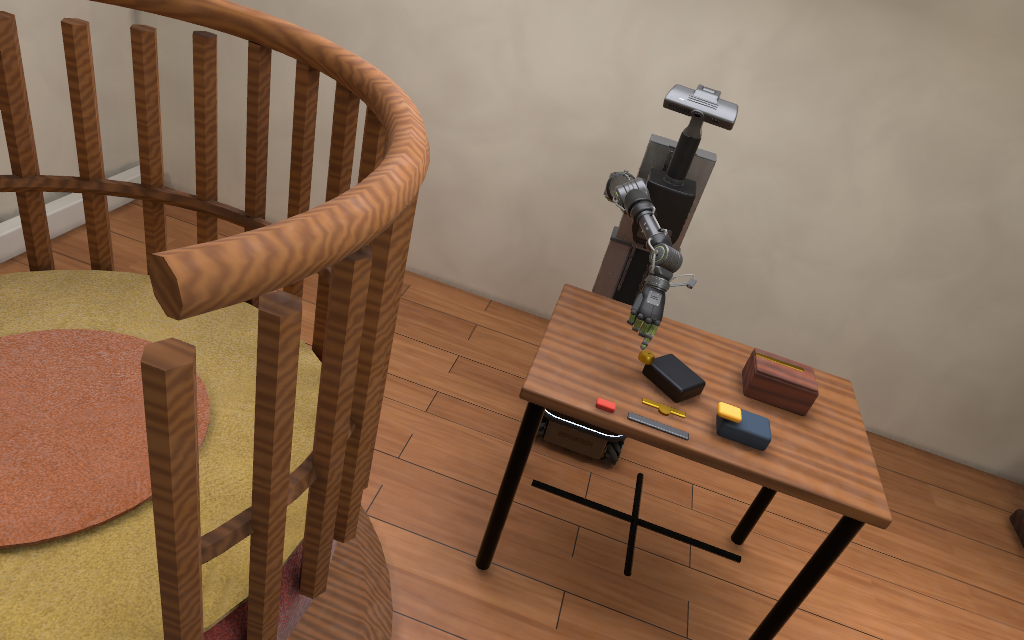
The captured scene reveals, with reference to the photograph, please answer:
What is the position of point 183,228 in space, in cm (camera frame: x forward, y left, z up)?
(336.2, 163.6, 45.6)

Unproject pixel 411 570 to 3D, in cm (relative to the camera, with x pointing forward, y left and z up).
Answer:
(209.2, 31.1, -77.6)

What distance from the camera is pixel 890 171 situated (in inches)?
107.03

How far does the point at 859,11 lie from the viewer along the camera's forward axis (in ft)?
8.135

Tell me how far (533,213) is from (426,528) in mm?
1582

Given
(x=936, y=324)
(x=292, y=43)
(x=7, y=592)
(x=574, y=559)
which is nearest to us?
(x=7, y=592)

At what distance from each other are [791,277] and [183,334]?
8.175 feet

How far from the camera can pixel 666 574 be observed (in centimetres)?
231.1

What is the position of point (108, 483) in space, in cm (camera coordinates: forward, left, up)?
(125.8, 75.2, -30.5)

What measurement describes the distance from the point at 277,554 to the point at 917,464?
3147 mm

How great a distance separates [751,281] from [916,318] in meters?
0.720

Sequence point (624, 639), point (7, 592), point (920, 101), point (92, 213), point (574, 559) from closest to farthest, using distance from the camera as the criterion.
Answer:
point (7, 592)
point (92, 213)
point (624, 639)
point (574, 559)
point (920, 101)

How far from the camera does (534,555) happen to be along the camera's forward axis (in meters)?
2.246

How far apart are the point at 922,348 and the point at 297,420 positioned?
279.2 centimetres

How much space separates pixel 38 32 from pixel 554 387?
265.2 centimetres

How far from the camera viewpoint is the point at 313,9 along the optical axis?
2.982 m

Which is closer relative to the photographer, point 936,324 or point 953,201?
point 953,201

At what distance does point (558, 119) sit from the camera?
9.678 feet

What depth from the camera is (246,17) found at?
144.8cm

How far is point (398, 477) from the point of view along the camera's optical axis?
238.2cm

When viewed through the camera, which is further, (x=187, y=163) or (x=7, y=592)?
(x=187, y=163)

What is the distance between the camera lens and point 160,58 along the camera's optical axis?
10.789 ft
